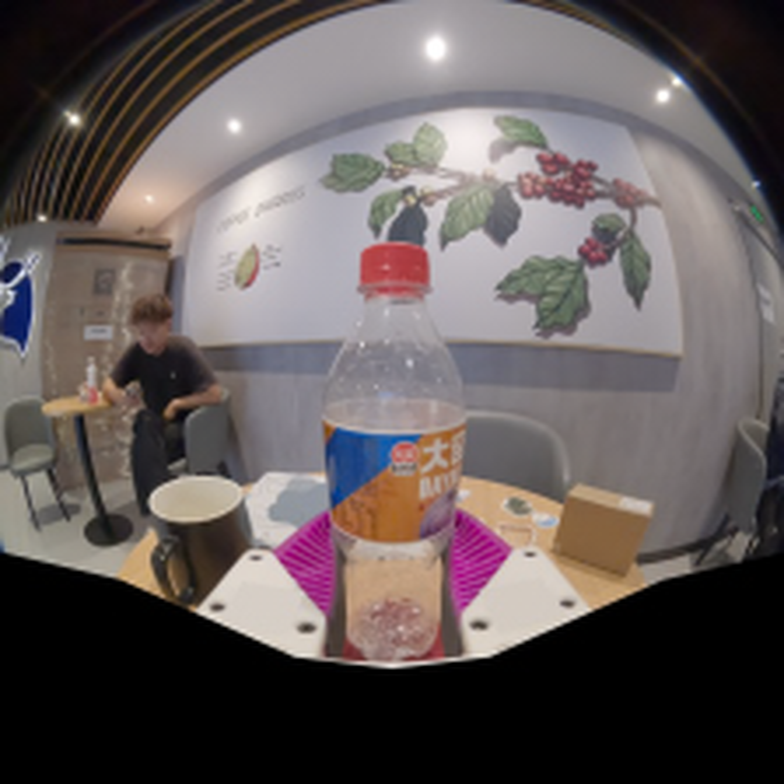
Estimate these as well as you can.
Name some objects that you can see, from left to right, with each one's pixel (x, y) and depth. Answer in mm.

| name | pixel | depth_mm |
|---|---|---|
| black mug | [201, 523] | 167 |
| gray chair | [204, 432] | 1416 |
| coffee plant wall picture | [428, 197] | 1110 |
| round wooden table | [484, 502] | 404 |
| gray chair | [516, 449] | 976 |
| brown cardboard box | [603, 530] | 221 |

